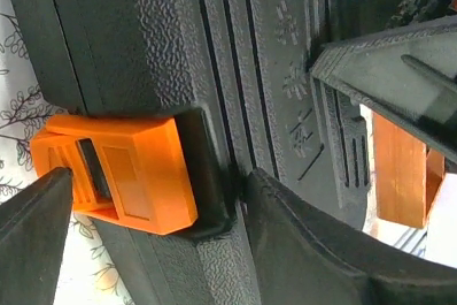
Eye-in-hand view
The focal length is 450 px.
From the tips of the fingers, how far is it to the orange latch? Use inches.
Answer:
1.1
